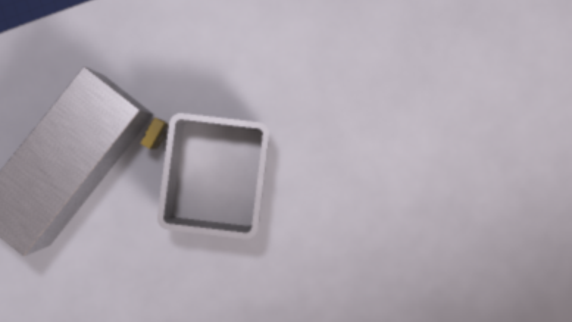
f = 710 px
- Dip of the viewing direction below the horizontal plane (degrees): 89 deg
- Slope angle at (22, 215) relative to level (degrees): 0 deg
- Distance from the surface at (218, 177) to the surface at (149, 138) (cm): 9.4 cm
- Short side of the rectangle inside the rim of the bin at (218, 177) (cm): 9.2 cm
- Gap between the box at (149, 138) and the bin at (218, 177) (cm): 0.9 cm
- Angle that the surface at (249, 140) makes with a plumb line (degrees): 90 deg
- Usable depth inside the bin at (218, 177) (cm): 7.1 cm
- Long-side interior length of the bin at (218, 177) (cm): 10.8 cm
